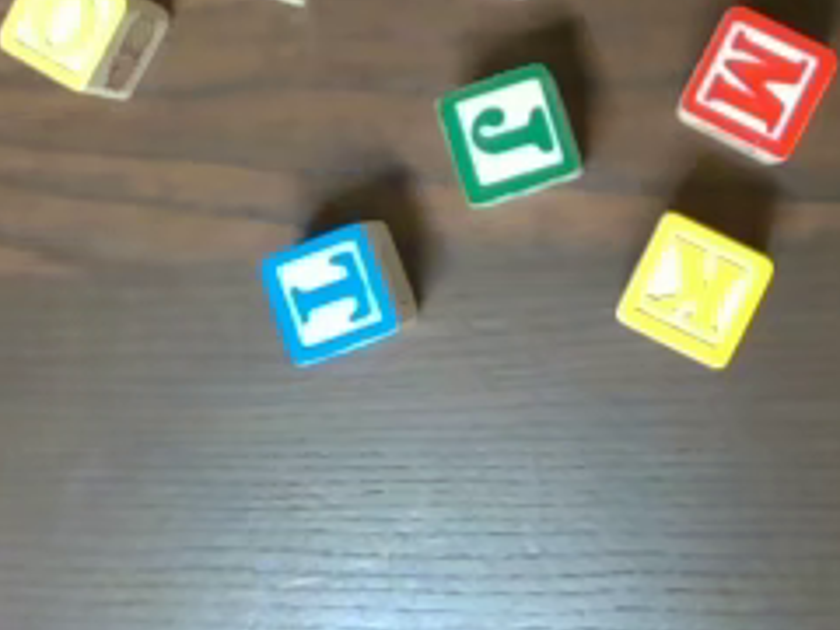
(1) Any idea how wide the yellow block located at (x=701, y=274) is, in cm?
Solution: approximately 3.1 cm
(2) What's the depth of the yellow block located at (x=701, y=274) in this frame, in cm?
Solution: approximately 28.3 cm
